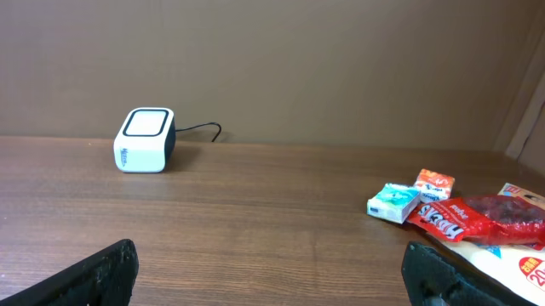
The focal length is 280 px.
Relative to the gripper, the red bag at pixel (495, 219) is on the right.
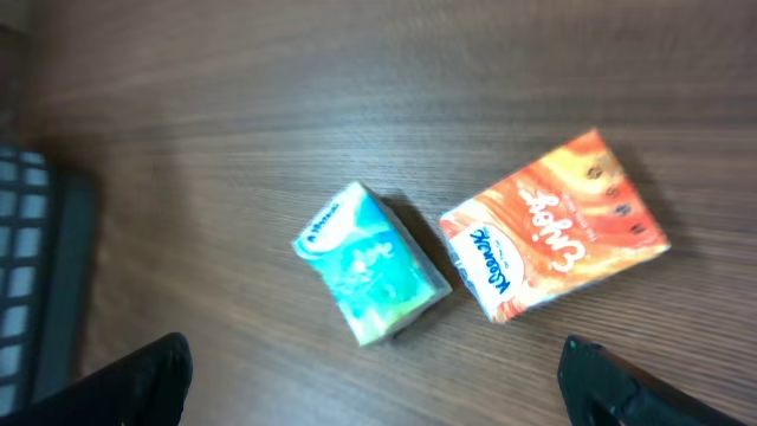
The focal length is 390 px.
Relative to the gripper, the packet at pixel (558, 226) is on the right.
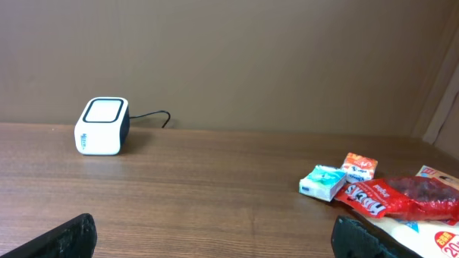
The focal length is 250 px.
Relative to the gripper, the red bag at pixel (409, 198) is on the right.
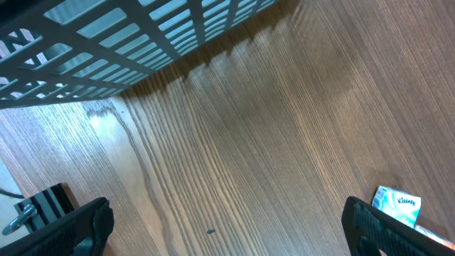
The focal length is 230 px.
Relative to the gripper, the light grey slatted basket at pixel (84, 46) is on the left.
